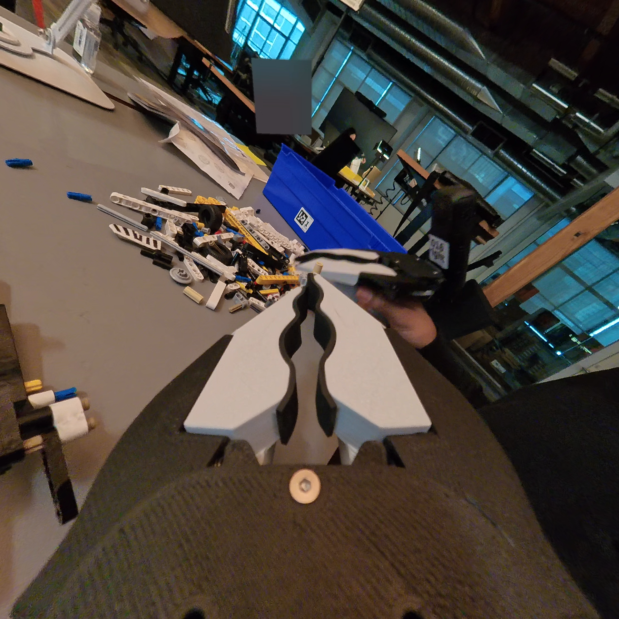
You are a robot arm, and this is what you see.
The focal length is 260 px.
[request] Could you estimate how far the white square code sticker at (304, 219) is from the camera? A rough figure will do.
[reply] 50 centimeters.
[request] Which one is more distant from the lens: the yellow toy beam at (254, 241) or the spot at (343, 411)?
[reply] The yellow toy beam at (254, 241).
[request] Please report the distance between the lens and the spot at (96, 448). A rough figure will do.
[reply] 12 centimeters.
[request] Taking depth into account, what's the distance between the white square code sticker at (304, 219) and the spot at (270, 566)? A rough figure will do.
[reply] 51 centimeters.
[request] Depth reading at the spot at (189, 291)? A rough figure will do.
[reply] 22 centimeters.
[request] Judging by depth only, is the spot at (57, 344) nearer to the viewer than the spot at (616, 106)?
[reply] Yes.
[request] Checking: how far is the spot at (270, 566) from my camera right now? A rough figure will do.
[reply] 4 centimeters.
